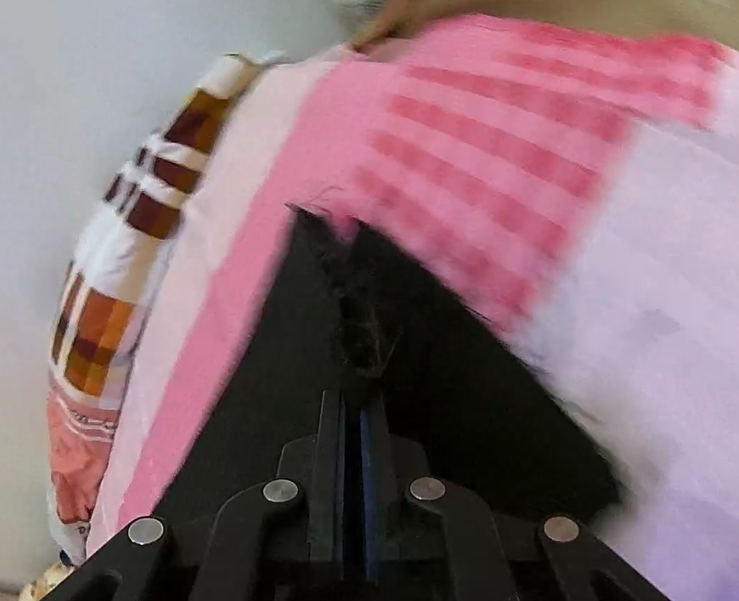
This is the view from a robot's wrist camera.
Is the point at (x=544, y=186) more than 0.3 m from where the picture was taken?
No.
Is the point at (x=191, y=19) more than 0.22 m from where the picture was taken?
Yes.
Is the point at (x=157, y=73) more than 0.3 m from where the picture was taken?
Yes.
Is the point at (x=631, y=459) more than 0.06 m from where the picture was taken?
Yes.
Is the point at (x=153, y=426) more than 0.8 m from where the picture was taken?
No.
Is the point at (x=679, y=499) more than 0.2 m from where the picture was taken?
No.
